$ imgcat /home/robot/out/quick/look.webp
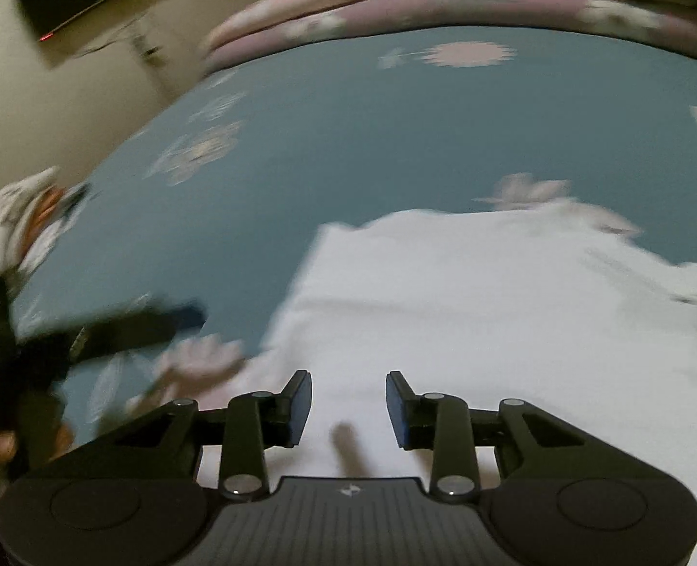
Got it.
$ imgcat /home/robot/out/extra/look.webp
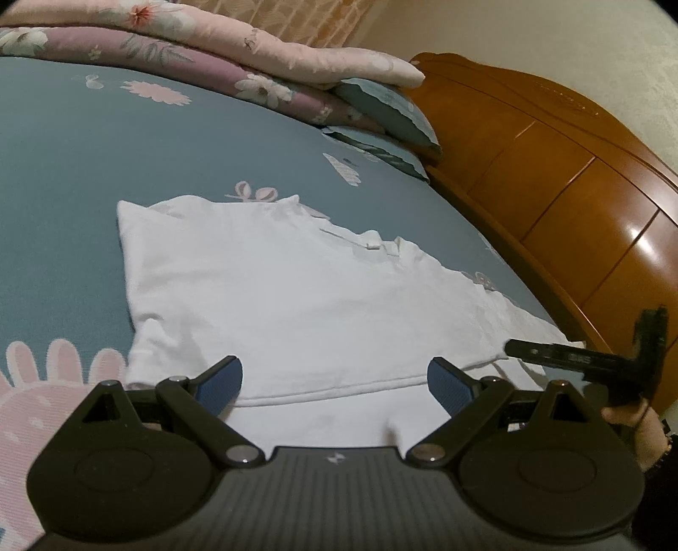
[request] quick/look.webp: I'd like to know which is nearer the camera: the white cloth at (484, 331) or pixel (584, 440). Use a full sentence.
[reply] The nearer to the camera, of the white cloth at (484, 331) and pixel (584, 440), is pixel (584, 440).
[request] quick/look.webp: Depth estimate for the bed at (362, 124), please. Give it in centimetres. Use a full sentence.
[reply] The photo places the bed at (362, 124) at a depth of 40.7 cm.
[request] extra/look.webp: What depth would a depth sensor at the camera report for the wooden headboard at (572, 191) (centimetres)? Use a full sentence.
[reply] The camera sees the wooden headboard at (572, 191) at a depth of 67.3 cm.
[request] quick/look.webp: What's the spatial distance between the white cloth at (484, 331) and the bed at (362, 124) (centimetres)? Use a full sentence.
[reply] The distance separating the white cloth at (484, 331) and the bed at (362, 124) is roughly 31.1 cm.
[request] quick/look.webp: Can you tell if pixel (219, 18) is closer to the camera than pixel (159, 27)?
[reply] no
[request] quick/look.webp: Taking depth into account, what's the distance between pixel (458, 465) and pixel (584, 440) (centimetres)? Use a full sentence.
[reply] Taking depth into account, pixel (458, 465) and pixel (584, 440) are 3.4 cm apart.
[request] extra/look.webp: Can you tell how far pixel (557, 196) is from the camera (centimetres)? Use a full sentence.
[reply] The distance from the camera to pixel (557, 196) is 70.3 cm.
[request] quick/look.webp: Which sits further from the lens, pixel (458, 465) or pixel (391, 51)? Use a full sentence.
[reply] For pixel (391, 51) versus pixel (458, 465), the deeper object is pixel (391, 51).
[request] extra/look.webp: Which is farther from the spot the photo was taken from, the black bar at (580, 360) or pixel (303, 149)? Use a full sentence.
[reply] Of the black bar at (580, 360) and pixel (303, 149), the more remote from the camera is pixel (303, 149).
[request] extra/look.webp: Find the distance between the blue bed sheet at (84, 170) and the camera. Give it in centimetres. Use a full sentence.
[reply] The blue bed sheet at (84, 170) is at a depth of 19.8 cm.
